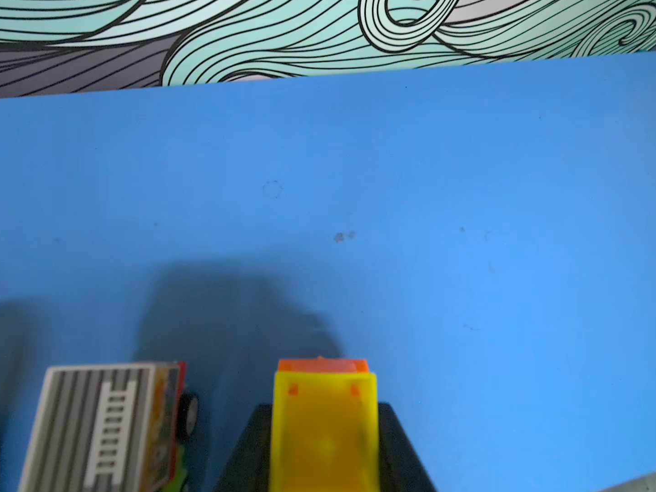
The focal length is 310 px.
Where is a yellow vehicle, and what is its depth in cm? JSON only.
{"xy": [323, 444], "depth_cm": 7.7}
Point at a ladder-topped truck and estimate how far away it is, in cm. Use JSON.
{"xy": [100, 435], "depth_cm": 7.3}
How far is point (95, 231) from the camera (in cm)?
12.7
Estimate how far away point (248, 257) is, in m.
0.129
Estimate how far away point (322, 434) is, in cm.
7.7
